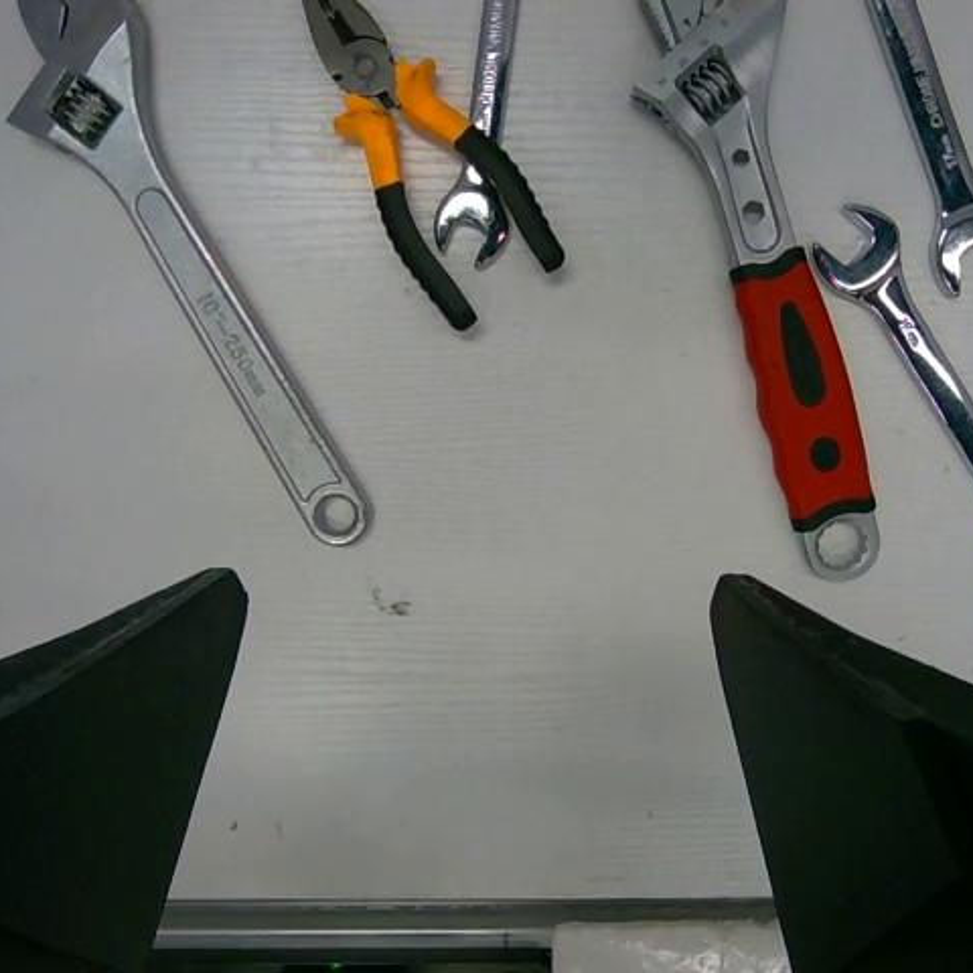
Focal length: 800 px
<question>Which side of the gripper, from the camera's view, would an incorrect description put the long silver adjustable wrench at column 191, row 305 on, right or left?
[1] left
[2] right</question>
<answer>[2]</answer>
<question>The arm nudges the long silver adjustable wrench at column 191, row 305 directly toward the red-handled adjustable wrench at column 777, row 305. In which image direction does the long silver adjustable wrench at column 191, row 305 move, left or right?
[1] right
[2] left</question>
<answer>[1]</answer>
